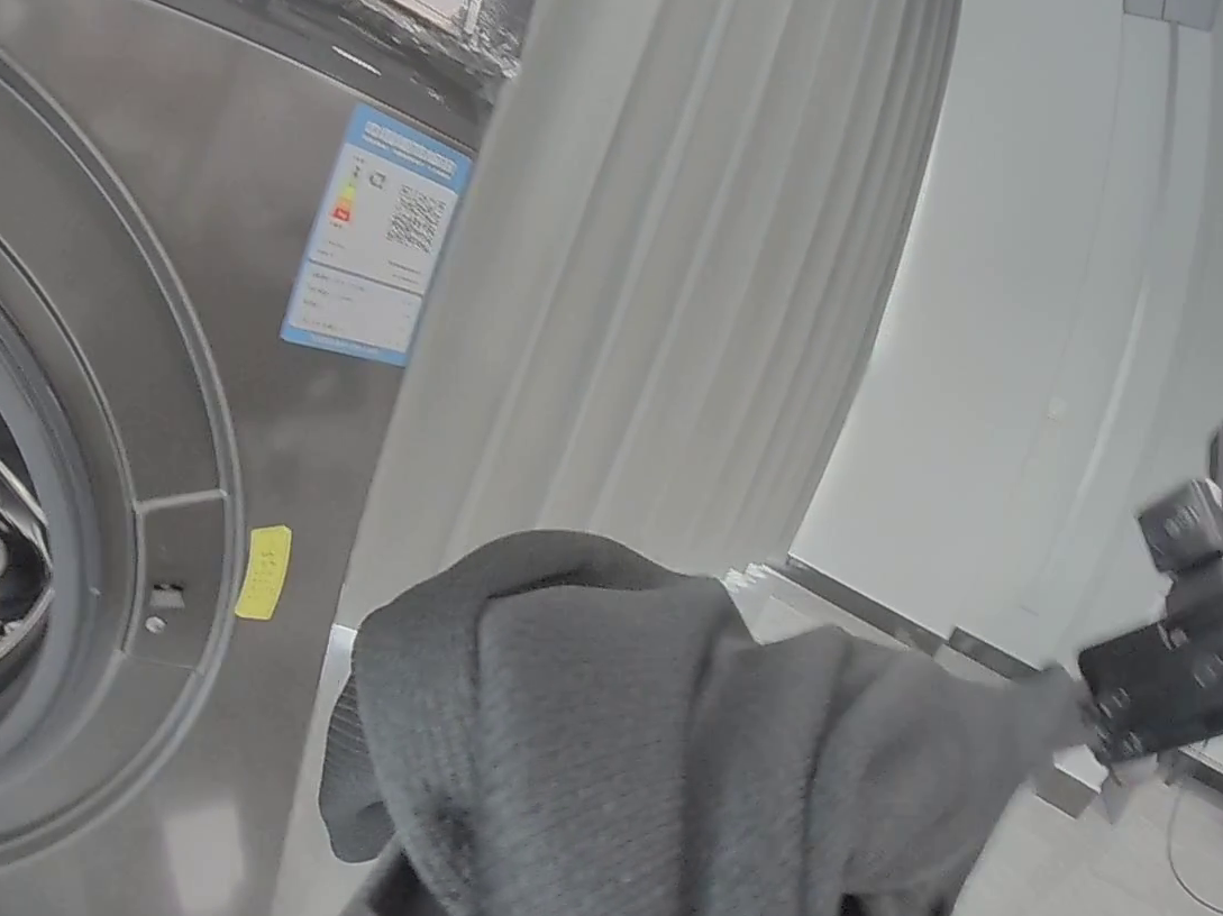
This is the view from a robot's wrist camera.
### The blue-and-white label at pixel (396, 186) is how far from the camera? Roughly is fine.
26 centimeters

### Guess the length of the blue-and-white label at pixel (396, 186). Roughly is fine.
11 centimeters

